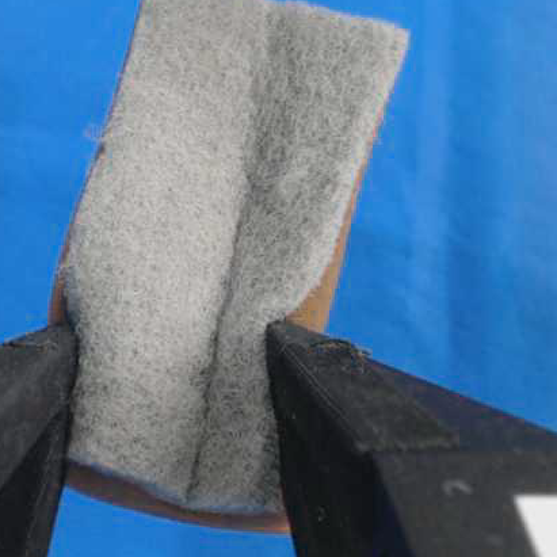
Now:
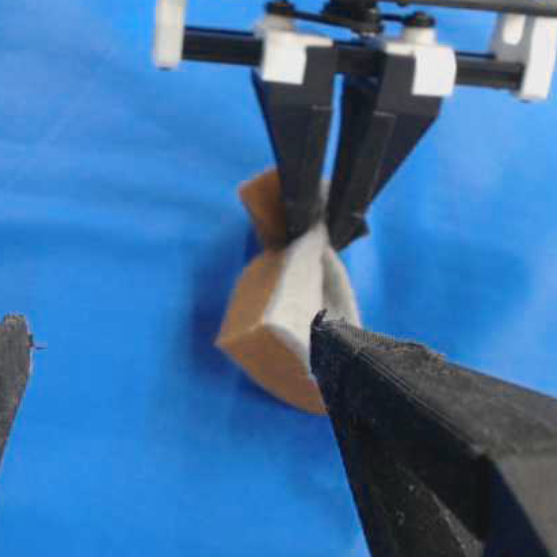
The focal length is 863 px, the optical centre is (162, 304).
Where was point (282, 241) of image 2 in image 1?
moved
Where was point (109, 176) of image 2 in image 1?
hidden
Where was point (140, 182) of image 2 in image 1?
hidden
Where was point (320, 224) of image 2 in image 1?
moved
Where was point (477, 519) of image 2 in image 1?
on the gripper
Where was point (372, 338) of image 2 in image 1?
on the gripper
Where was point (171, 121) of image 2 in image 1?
hidden
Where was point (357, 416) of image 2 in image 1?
on the gripper
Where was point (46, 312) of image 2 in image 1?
hidden
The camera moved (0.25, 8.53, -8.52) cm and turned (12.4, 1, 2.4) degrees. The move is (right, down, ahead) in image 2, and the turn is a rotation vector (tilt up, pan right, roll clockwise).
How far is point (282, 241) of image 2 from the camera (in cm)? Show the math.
Same point in image 1: it moved, so can't triangulate
Estimated depth ≈ 33.6 cm
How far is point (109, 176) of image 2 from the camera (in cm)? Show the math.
Same point in image 1: hidden, so can't triangulate
Estimated depth ≈ 40.9 cm
